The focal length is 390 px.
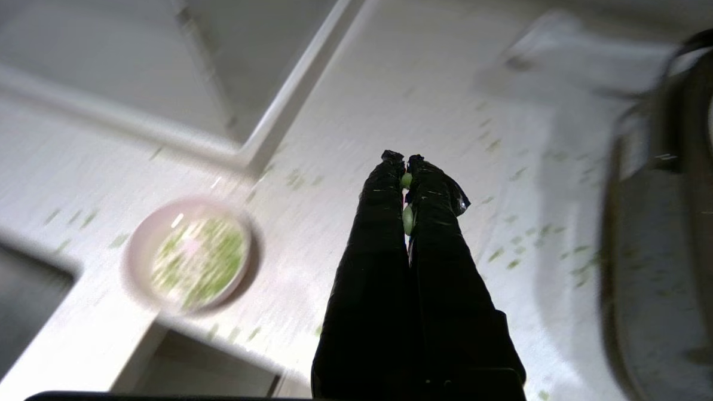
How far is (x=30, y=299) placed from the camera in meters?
0.430

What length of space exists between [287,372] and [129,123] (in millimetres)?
352

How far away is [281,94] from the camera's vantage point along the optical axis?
523 mm

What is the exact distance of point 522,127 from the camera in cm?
51.7

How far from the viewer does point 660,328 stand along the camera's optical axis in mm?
294

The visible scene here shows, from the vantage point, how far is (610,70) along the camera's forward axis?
54.5 cm

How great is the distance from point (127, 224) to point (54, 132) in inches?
7.32

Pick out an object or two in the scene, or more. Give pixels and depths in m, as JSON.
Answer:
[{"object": "counter", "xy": [400, 89], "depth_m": 0.562}, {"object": "bowl", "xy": [187, 256], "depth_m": 0.440}]

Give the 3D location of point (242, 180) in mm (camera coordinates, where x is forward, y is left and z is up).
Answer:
(486, 141, 25)

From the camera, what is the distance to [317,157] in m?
0.505

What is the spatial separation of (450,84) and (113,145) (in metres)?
0.465

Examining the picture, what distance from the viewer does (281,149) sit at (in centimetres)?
51.4

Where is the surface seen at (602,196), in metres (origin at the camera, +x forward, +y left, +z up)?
(0.450, -0.291, 0.004)

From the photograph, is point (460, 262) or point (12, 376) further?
point (12, 376)

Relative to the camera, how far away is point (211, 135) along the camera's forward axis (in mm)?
454

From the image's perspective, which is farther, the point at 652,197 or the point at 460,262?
the point at 652,197

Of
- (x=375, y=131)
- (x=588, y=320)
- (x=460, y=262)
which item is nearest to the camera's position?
(x=460, y=262)

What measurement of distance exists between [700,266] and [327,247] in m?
0.320
